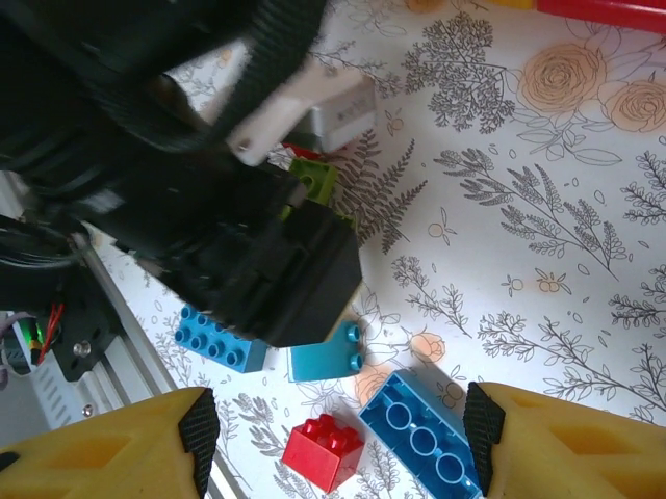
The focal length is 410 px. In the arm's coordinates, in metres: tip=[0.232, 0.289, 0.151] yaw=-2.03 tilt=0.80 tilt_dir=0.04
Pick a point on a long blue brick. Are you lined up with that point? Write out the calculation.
Long blue brick: at (421, 438)
Spot straight below the gripper: (454, 371)
Offset right in the picture ≈ -0.014 m
Offset up in the picture ≈ -0.030 m
Picture right, in the arm's axes = (cos(yaw), sin(yaw)) = (cos(-2.03), sin(-2.03)) = (-0.443, -0.896)
Picture up, in the arm's axes = (-sin(yaw), cos(yaw)) = (0.896, -0.443)
Move = offset right * picture right + offset up * picture up = -0.014 * (-0.443, -0.896) + (-0.030) * (0.896, -0.443) = (-0.021, 0.026) m
Target = tip + move = (0.232, 0.289) + (-0.021, 0.026) = (0.211, 0.315) m
Distance to move = sqrt((-0.021)^2 + 0.026^2) = 0.033 m
Lined up (within 0.02 m)? 0.033 >= 0.02, so no
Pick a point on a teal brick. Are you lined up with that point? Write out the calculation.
Teal brick: at (325, 358)
Spot straight below the gripper: (454, 371)
Offset right in the picture ≈ -0.064 m
Offset up in the picture ≈ 0.007 m
Picture right, in the arm's axes = (cos(yaw), sin(yaw)) = (cos(-2.03), sin(-2.03)) = (-0.443, -0.896)
Picture up, in the arm's axes = (-sin(yaw), cos(yaw)) = (0.896, -0.443)
Move = offset right * picture right + offset up * picture up = -0.064 * (-0.443, -0.896) + 0.007 * (0.896, -0.443) = (0.035, 0.054) m
Target = tip + move = (0.232, 0.289) + (0.035, 0.054) = (0.267, 0.343) m
Distance to move = sqrt(0.035^2 + 0.054^2) = 0.064 m
Lined up (within 0.02 m)? 0.064 >= 0.02, so no
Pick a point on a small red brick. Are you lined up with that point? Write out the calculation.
Small red brick: at (325, 453)
Spot straight below the gripper: (454, 371)
Offset right in the picture ≈ -0.061 m
Offset up in the picture ≈ -0.039 m
Picture right, in the arm's axes = (cos(yaw), sin(yaw)) = (cos(-2.03), sin(-2.03)) = (-0.443, -0.896)
Picture up, in the arm's axes = (-sin(yaw), cos(yaw)) = (0.896, -0.443)
Move = offset right * picture right + offset up * picture up = -0.061 * (-0.443, -0.896) + (-0.039) * (0.896, -0.443) = (-0.008, 0.072) m
Target = tip + move = (0.232, 0.289) + (-0.008, 0.072) = (0.224, 0.361) m
Distance to move = sqrt((-0.008)^2 + 0.072^2) = 0.072 m
Lined up (within 0.02 m)? 0.072 >= 0.02, so no
